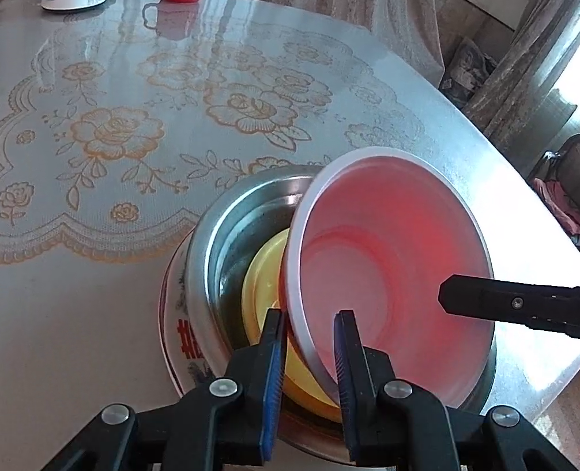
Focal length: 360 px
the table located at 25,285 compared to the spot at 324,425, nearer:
The spot at 324,425.
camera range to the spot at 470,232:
6.4 inches.
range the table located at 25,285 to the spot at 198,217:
5.3 inches.
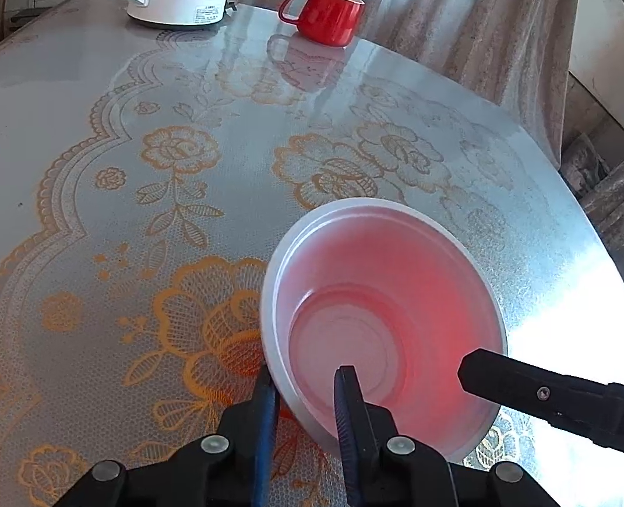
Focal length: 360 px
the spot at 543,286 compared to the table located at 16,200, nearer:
The table located at 16,200.
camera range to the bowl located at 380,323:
7.2 inches.
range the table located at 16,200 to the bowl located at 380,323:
8.7 inches.
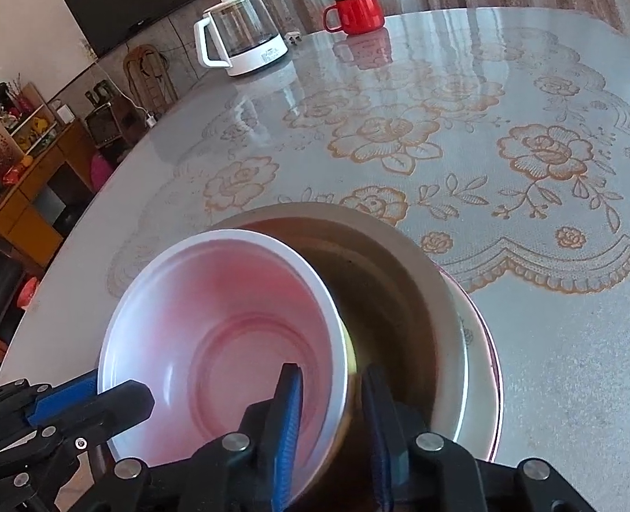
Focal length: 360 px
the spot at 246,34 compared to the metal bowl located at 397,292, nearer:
The metal bowl located at 397,292.
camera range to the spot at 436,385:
4.1 inches.
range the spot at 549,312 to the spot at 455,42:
18.7 inches.
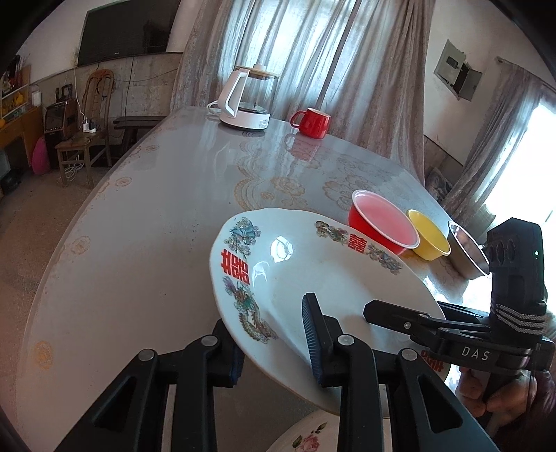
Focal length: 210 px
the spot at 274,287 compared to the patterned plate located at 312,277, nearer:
The spot at 274,287.
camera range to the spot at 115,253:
6.5 inches.
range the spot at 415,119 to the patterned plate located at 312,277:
82.2 inches.
